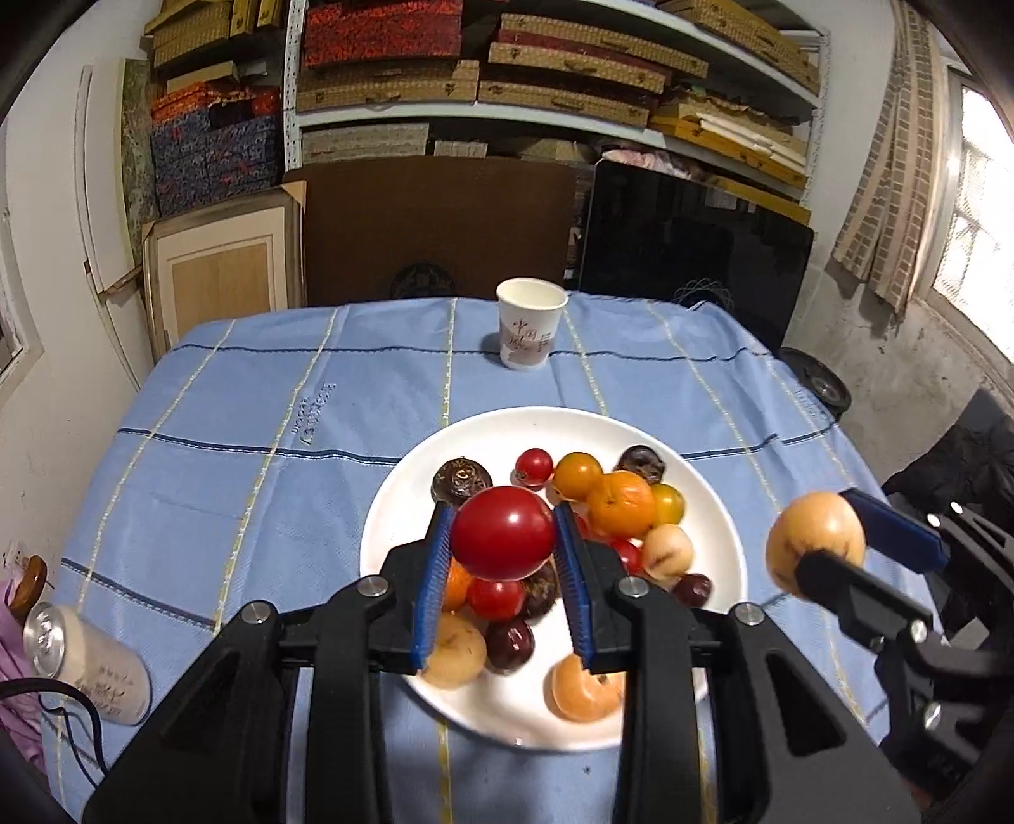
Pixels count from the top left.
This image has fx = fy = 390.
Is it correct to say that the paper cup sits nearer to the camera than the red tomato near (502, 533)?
no
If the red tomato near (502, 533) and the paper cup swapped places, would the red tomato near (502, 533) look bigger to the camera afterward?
no
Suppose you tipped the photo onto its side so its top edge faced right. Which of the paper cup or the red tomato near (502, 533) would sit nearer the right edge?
the paper cup
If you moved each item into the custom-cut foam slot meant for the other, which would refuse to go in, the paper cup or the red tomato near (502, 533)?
the paper cup
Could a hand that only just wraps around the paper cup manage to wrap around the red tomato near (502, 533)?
yes
